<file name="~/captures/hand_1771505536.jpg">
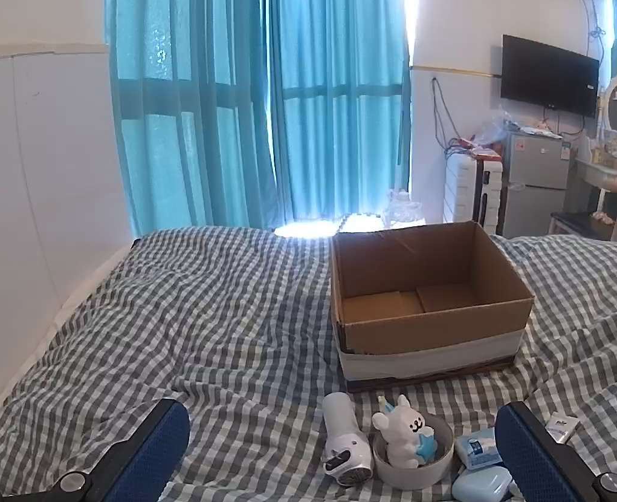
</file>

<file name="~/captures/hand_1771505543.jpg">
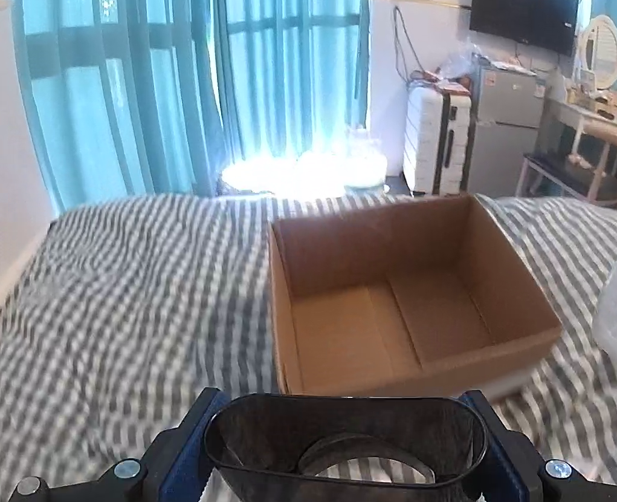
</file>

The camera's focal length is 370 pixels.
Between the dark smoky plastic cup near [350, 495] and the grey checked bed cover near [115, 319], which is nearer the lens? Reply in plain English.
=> I'd say the dark smoky plastic cup.
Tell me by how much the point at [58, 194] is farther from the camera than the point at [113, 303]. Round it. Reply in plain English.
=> 0.40 m, approximately.
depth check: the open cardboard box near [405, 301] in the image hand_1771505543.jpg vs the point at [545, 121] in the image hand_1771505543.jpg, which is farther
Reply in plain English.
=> the point at [545, 121] in the image hand_1771505543.jpg
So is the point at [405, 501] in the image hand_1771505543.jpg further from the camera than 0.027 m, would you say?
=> yes
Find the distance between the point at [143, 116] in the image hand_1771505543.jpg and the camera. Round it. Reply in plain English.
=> About 1.29 m from the camera.
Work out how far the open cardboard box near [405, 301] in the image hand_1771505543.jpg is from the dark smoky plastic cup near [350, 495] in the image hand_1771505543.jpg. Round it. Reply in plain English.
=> About 0.35 m.
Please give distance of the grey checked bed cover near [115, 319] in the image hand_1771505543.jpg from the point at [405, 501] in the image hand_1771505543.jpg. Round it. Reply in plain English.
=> About 0.43 m, straight-line.
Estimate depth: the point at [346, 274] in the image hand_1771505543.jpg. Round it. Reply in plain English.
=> It's 0.41 m away.
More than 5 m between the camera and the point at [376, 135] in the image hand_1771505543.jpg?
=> no
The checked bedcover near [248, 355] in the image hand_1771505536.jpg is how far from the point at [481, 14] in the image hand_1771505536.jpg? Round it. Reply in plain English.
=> Straight line: 2.49 m.
